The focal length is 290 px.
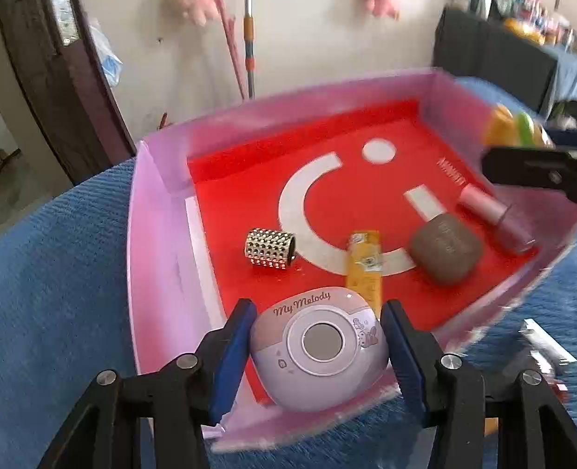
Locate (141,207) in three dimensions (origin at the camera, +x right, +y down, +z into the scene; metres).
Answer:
(-0.101, -0.018, 0.177)

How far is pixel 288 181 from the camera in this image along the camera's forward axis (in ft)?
0.83

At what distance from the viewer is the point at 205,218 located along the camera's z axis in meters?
0.24

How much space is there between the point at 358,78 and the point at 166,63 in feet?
3.28

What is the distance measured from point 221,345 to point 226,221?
15.6cm

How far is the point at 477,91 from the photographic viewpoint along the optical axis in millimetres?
358

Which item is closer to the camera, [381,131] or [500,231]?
[500,231]

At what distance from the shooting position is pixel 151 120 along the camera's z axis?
41.89 inches

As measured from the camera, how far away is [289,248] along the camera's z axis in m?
0.19

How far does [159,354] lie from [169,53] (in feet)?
3.70

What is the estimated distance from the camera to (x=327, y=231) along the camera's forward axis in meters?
0.22

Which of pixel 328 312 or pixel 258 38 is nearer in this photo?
pixel 328 312

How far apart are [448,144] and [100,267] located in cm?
36.8

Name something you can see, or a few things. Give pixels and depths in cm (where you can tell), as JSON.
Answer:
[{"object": "orange tube", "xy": [364, 264], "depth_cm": 18.3}, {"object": "pink nail polish bottle", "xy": [499, 217], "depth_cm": 18.7}, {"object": "studded silver cylinder", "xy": [270, 248], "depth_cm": 18.7}, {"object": "pink box", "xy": [153, 234], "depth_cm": 18.6}, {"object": "blue ribbed cloth", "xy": [41, 289]}, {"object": "brown pebble-shaped case", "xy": [445, 247], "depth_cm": 17.6}]

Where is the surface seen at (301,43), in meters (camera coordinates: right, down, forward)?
(0.034, -0.779, 0.986)

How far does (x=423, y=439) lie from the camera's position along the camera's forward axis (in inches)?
4.78

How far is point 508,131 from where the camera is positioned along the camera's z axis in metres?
0.10

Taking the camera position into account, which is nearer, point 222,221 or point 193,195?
point 222,221
